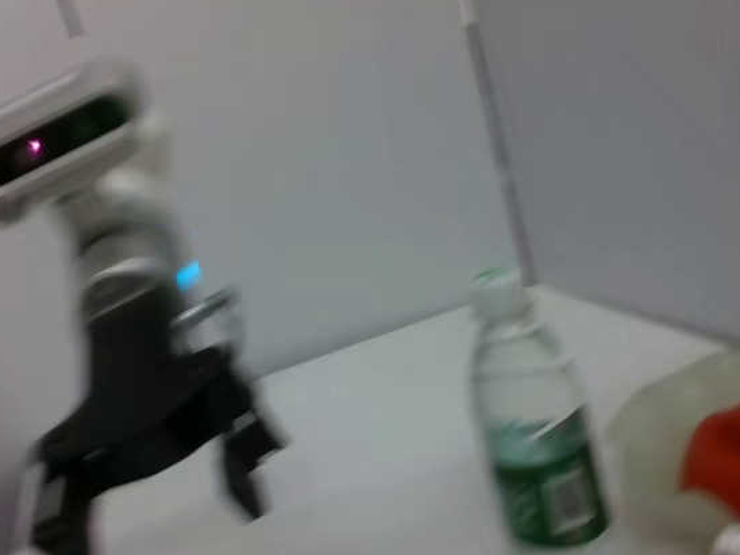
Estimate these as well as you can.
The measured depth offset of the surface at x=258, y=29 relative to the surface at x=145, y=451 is 483 millimeters.
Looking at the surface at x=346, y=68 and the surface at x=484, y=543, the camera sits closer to the surface at x=484, y=543.
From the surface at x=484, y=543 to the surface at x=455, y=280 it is 507 millimeters.
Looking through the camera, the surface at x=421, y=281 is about 975 millimeters away.
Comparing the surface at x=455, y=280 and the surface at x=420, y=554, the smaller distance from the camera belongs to the surface at x=420, y=554.
